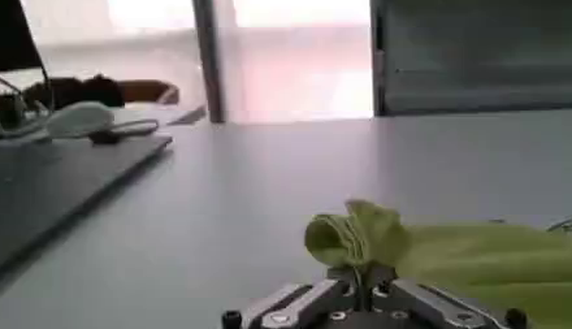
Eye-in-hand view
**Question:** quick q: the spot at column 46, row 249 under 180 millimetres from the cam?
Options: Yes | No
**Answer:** No

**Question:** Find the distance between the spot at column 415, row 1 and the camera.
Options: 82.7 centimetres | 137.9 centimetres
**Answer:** 137.9 centimetres

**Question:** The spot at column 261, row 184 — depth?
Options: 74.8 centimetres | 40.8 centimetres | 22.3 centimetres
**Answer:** 40.8 centimetres

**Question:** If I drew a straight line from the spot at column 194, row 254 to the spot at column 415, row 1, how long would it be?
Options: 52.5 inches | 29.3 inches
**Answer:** 52.5 inches

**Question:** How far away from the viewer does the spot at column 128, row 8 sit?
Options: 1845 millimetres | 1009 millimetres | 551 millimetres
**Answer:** 1845 millimetres

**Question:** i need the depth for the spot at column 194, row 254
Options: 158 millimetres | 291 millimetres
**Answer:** 291 millimetres

